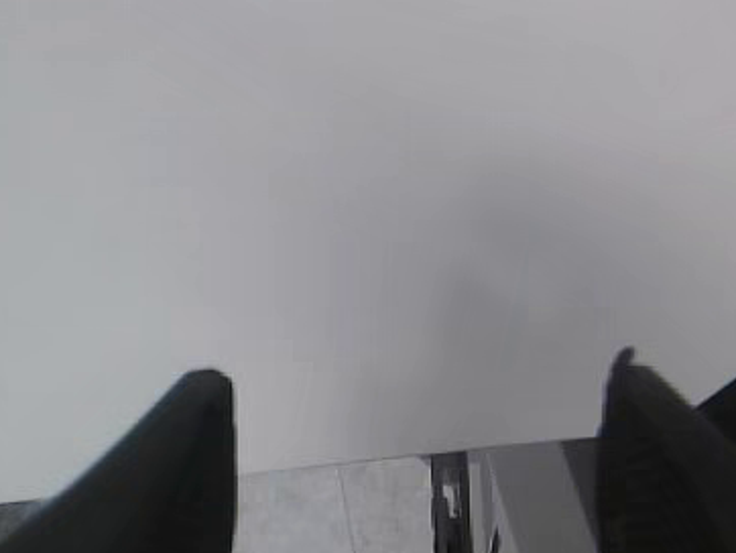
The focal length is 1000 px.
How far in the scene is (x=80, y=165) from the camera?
295 millimetres

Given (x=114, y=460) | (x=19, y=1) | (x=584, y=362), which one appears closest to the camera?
(x=114, y=460)

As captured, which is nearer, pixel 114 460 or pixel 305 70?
pixel 114 460

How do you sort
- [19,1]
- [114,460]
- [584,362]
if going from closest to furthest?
[114,460]
[19,1]
[584,362]

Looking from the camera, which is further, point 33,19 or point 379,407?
point 379,407

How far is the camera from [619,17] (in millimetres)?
277

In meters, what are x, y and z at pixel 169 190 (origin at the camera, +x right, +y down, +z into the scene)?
(-0.059, -0.026, 0.297)

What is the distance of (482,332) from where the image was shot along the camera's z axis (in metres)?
0.31

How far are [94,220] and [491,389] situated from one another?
0.13 m

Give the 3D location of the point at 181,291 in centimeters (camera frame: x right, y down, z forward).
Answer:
(-5.6, 0.4, 30.6)

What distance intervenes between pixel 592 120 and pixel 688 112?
1.09 inches

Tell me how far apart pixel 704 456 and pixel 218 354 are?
229 millimetres

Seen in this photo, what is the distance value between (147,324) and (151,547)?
0.23 m

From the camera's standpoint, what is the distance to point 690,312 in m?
0.30

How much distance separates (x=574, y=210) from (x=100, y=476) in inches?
8.70

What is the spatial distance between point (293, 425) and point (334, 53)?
0.381 ft

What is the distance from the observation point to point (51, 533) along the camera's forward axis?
0.09 metres

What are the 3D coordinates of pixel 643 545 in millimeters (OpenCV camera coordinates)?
(28, 27, 105)

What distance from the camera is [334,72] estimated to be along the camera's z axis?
28.4 centimetres

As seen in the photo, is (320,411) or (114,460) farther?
(320,411)

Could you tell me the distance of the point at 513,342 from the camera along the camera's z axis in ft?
1.01

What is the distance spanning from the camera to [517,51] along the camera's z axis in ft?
0.92

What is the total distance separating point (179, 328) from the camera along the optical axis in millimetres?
310
